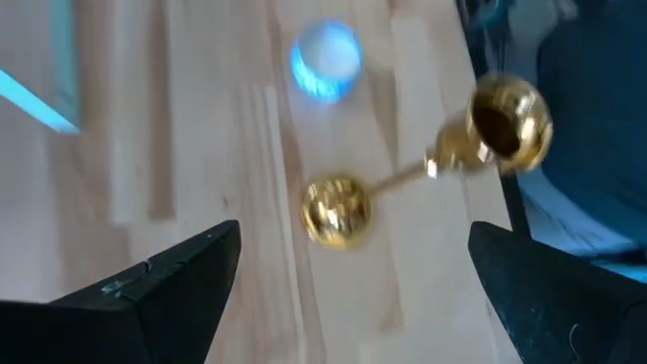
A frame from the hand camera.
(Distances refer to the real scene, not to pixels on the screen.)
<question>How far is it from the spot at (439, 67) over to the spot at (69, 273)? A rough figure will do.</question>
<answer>0.39 meters.</answer>
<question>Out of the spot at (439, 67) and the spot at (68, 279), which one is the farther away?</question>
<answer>The spot at (439, 67).</answer>
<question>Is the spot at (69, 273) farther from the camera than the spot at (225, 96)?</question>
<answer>No.</answer>
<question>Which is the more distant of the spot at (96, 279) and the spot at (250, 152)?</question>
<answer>The spot at (250, 152).</answer>
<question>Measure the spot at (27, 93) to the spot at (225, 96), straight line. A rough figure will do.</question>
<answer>0.13 meters.</answer>
